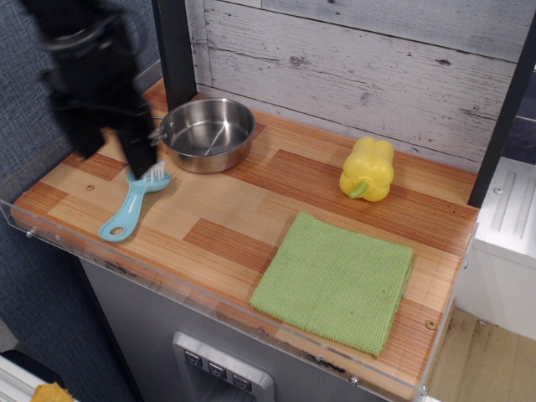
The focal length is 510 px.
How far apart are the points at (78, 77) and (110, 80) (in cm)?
2.2
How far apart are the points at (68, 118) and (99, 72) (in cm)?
6.0
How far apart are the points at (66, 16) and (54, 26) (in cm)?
1.1
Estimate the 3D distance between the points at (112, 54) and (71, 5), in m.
0.046
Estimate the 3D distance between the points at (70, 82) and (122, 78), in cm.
3.4
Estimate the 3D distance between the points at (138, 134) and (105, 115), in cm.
3.2
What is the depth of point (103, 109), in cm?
36.7
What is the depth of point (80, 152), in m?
0.400
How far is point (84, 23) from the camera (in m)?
0.311
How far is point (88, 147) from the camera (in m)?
0.405
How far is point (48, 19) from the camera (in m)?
0.306
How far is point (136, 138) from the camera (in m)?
0.350
